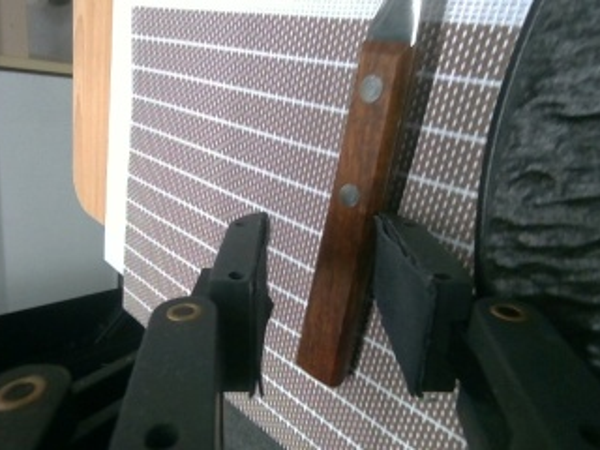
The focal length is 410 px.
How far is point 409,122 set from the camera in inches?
4.21

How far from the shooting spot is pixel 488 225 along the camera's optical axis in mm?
76

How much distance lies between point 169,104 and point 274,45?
0.062 meters

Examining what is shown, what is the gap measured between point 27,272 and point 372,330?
129.1cm

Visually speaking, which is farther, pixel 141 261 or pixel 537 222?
pixel 141 261

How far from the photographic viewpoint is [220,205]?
0.528ft

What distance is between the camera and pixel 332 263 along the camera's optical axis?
0.380ft

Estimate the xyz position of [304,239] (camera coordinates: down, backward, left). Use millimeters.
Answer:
(5, -136, -1)

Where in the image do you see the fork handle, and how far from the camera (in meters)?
(347, 233), 0.098 meters

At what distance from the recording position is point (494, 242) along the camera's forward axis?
76 millimetres

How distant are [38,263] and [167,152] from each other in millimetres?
1199

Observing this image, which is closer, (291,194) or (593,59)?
(593,59)

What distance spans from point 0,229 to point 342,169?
1.248 meters

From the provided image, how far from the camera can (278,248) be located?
144 mm

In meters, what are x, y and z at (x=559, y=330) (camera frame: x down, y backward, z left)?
(0.016, -0.064, -0.040)

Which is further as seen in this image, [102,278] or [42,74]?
[102,278]

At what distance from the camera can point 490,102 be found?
95 millimetres

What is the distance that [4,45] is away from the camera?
972 mm
